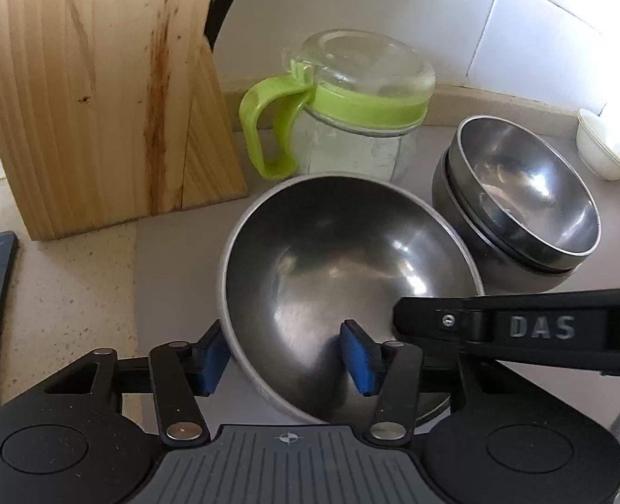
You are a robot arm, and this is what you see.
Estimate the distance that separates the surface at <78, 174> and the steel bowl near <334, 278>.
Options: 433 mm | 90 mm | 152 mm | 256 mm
152 mm
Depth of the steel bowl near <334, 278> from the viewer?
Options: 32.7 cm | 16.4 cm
16.4 cm
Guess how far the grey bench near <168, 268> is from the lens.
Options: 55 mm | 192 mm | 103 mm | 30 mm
192 mm
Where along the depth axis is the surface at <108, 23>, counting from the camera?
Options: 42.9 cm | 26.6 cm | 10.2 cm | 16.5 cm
10.2 cm
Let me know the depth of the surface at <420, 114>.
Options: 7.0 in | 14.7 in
7.0 in
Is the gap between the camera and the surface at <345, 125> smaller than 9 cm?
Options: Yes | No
No
